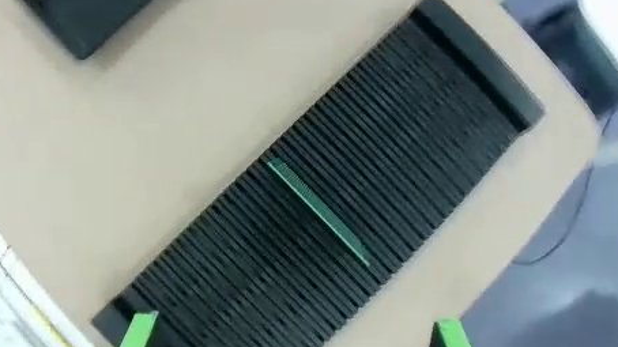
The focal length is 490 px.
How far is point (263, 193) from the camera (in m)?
0.468
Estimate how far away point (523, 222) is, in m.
0.510
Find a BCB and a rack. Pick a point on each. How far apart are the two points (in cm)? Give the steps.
BCB: pixel (317, 210), depth ≈ 46.9 cm
Rack: pixel (399, 125), depth ≈ 48.3 cm
Gap in the image plane ≈ 11.9 cm
Depth gap = 48.3 - 46.9 = 1.4 cm
Distance = √(gap in the image plane² + depth gap²) = √(11.9² + 1.4²) = 12.0 cm
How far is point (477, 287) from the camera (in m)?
0.502
